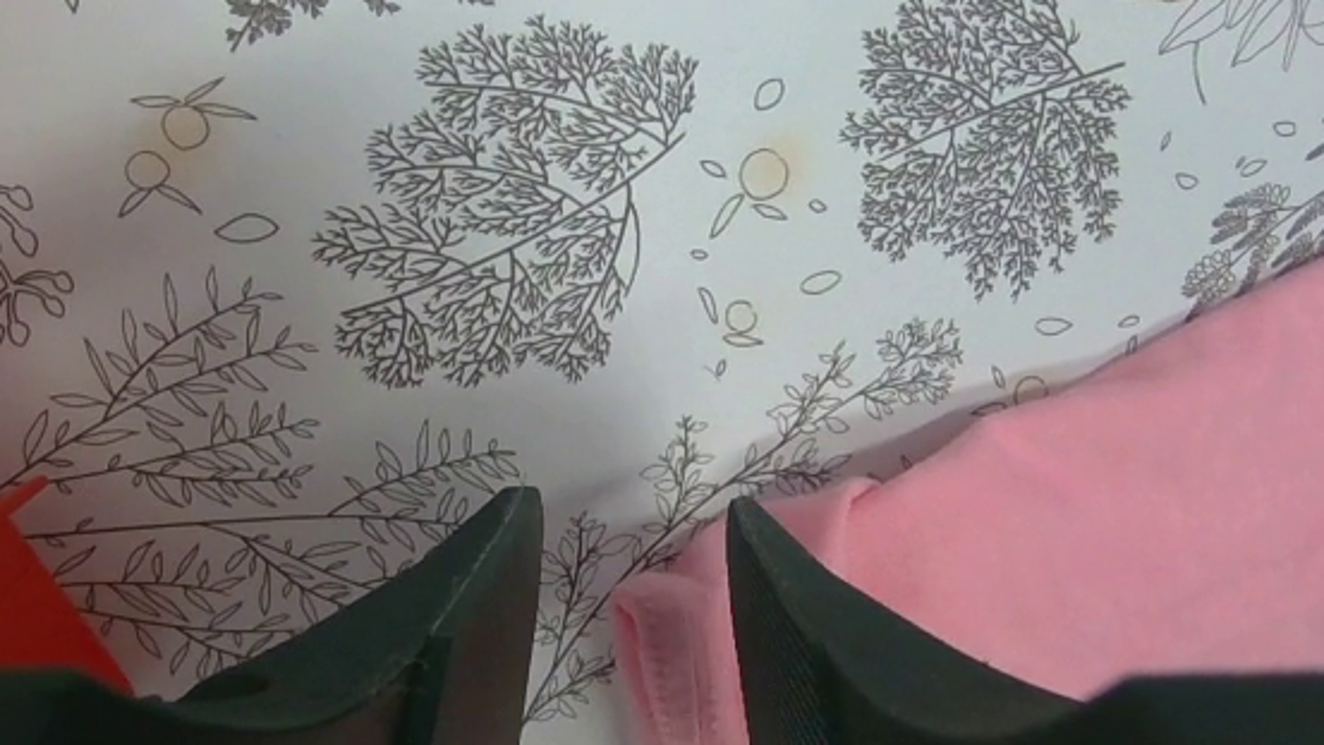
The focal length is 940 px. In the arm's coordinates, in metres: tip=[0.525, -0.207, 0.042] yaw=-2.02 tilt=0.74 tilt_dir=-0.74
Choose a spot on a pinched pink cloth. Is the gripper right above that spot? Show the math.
Pinched pink cloth: pixel (1205, 509)
Where the gripper would land: (596, 476)
Offset right in the picture ≈ 0.127 m
Offset up in the picture ≈ -0.012 m
Picture right, in the arm's axes = (cos(yaw), sin(yaw)) = (cos(-2.02), sin(-2.02)) = (-0.434, -0.901)
Picture up, in the arm's axes = (-sin(yaw), cos(yaw)) = (0.901, -0.434)
Move = offset right × picture right + offset up × picture up = 0.127 × (-0.434, -0.901) + (-0.012) × (0.901, -0.434) = (-0.066, -0.109) m
New position = tip + move = (0.525, -0.207) + (-0.066, -0.109) = (0.459, -0.316) m
Length of the move = √((-0.066)² + (-0.109)²) = 0.127 m
Lined up (within 0.02 m)? 0.127 ≥ 0.02, so no
